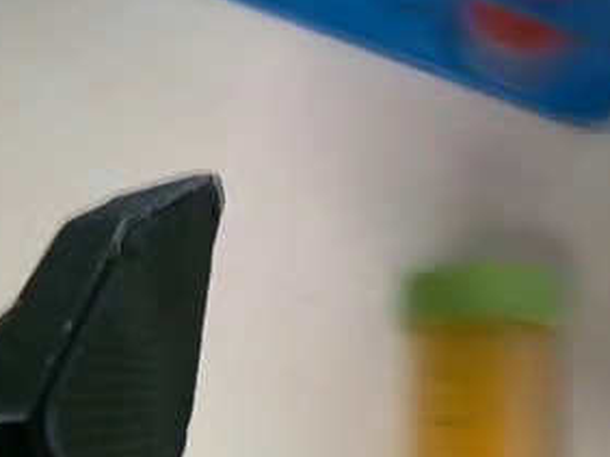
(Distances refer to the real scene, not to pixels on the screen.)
Pixel (312, 297) and pixel (390, 48) are 69 mm apart.
From the lens, pixel (83, 434) is about 71 mm away.
The actual distance between pixel (418, 29) and pixel (403, 120) is close to 25 mm.
